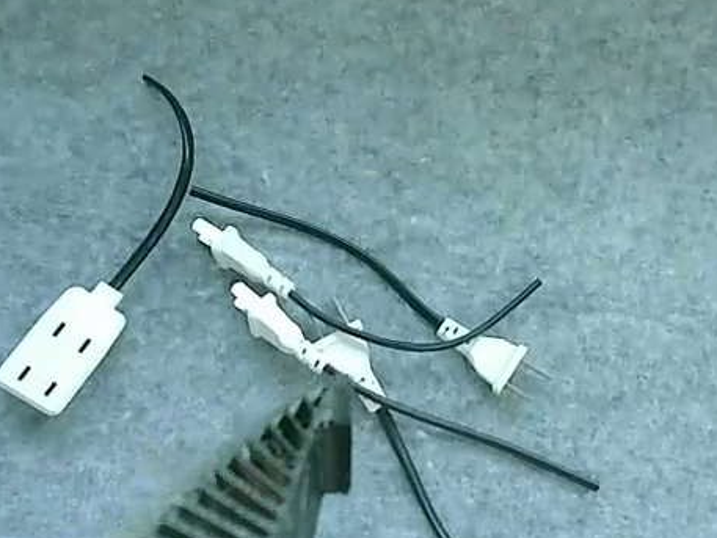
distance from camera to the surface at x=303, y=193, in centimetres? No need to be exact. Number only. 33
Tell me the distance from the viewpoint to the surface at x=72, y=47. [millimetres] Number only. 343
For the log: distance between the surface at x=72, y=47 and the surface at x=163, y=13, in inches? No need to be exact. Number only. 2
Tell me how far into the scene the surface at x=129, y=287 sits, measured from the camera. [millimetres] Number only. 321
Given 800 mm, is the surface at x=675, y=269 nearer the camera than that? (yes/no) yes
